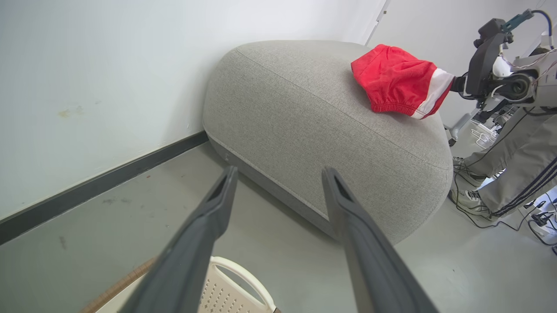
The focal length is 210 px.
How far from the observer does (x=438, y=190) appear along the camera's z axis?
37.7 centimetres

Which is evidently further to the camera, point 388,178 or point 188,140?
point 188,140

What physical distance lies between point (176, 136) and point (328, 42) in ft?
1.85

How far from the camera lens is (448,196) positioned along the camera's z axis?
0.99m

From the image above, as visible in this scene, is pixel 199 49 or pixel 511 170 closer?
pixel 199 49

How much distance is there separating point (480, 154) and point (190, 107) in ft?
4.85

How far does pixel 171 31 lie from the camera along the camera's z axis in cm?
37.4

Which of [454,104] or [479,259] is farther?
[454,104]

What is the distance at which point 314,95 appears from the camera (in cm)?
40.3

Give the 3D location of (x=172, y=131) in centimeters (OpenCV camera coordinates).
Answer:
(-27.4, -8.8, 53.2)

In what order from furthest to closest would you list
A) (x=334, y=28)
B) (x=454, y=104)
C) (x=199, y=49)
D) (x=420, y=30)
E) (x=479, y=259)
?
(x=454, y=104), (x=420, y=30), (x=334, y=28), (x=479, y=259), (x=199, y=49)

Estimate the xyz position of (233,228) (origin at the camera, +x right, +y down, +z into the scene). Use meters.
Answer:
(-0.111, 0.149, 0.506)

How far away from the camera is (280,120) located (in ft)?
1.39

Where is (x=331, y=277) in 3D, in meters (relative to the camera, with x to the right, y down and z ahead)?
(0.126, 0.270, 0.508)

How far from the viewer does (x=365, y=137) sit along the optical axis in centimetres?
38.4

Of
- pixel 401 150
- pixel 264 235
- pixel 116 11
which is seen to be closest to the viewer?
pixel 116 11

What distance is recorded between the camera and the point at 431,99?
1.216ft

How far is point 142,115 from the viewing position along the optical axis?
0.43 meters

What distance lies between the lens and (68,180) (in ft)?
1.21

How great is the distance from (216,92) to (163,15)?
164 mm

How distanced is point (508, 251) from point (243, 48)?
1.27 meters

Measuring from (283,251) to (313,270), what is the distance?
3.30 inches

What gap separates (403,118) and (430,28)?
1315 millimetres
